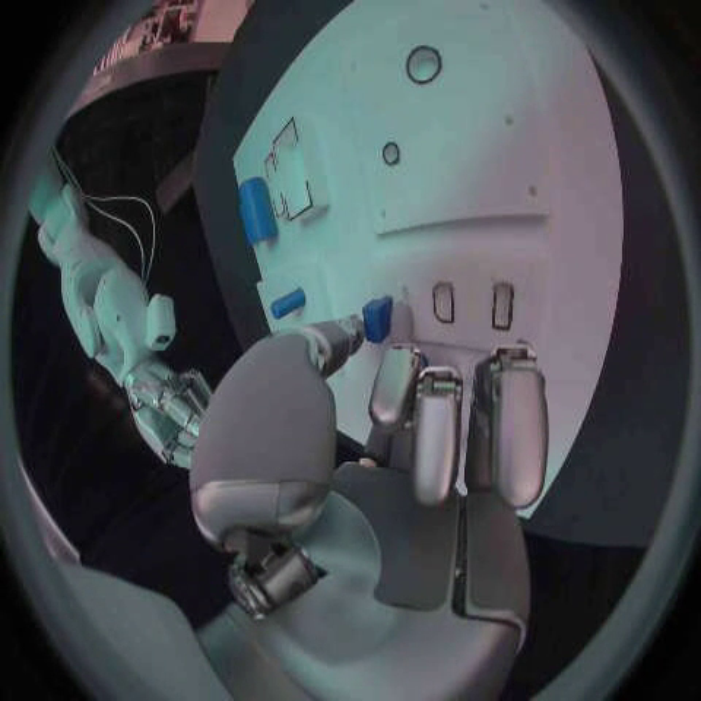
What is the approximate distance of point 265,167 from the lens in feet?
0.578

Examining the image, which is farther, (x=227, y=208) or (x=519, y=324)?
(x=227, y=208)

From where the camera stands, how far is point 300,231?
0.186 metres

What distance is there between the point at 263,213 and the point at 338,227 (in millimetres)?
105

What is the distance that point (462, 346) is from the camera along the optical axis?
0.409 ft

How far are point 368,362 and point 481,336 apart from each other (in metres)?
0.106

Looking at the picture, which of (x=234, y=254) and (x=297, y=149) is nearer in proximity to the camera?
(x=297, y=149)

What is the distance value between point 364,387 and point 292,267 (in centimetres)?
13.4

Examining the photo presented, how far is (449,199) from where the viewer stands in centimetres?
9.3

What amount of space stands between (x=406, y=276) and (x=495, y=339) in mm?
68

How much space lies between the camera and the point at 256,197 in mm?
183

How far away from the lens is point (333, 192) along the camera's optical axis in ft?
0.476

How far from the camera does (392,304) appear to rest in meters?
0.145

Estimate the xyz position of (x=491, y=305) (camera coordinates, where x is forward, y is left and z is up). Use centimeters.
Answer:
(10.1, -8.1, 2.2)

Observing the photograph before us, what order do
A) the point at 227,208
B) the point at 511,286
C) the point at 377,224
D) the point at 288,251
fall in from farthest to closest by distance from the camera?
the point at 227,208, the point at 288,251, the point at 377,224, the point at 511,286

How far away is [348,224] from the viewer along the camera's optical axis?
0.148 meters

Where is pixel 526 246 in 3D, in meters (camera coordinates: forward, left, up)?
(0.077, -0.092, 0.045)

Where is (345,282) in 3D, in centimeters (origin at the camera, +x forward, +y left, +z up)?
(17.2, 0.8, 4.9)

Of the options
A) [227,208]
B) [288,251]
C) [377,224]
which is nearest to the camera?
[377,224]

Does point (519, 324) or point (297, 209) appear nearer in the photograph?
point (519, 324)

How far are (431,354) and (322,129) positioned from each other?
0.174 metres

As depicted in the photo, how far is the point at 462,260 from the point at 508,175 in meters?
0.049

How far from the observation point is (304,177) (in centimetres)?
14.0
